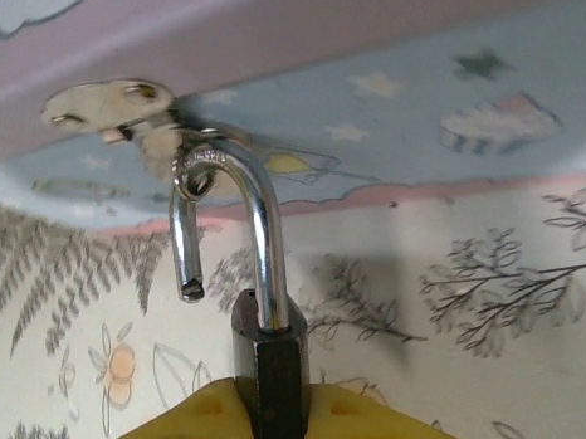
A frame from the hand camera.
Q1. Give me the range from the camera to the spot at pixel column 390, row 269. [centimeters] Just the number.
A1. 11.0

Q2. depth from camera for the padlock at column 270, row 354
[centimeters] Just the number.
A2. 7.5

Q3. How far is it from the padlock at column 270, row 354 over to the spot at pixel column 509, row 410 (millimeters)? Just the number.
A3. 49

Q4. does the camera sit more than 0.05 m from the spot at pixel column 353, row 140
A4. yes

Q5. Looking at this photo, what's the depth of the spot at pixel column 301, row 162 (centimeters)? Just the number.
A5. 8.9

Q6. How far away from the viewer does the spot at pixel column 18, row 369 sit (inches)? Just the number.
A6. 6.6

